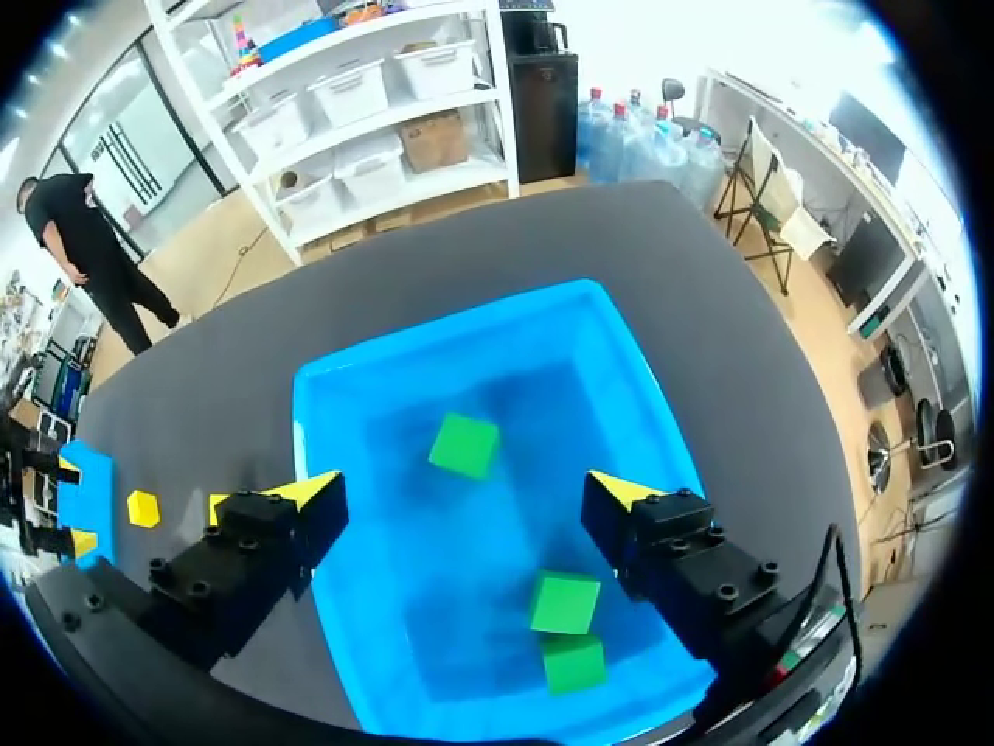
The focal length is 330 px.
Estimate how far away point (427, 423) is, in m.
0.207
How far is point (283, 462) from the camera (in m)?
0.212
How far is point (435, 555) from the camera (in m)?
0.168
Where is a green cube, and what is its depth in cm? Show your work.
Position in the image: (463, 446)
Edges: (437, 435), (493, 454)
Span in the image = sqrt((493 - 437)^2 + (454 - 435)^2) = 59 px
True span ≈ 3.1 cm
Depth = focal length * true span / span in the image = 330 * 3.1 / 59 = 17.3 cm
